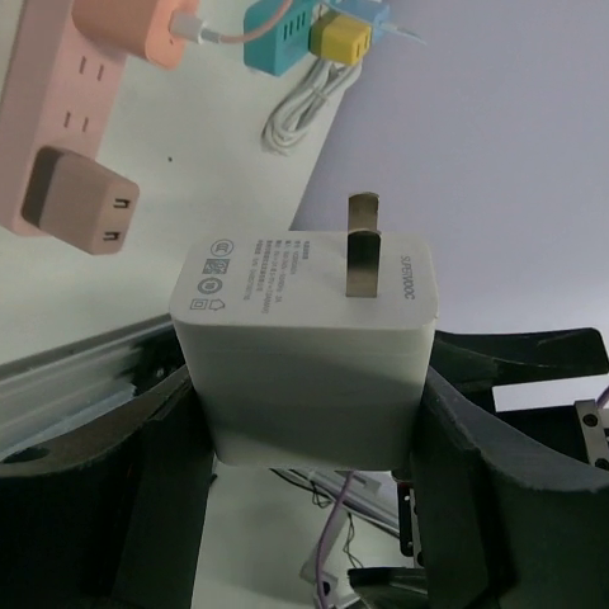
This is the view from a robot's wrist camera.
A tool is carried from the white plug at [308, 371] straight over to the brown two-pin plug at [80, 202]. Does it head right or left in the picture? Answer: Left.
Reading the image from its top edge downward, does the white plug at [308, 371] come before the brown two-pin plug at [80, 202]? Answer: No.
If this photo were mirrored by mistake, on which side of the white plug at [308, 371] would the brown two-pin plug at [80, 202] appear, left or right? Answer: Right.
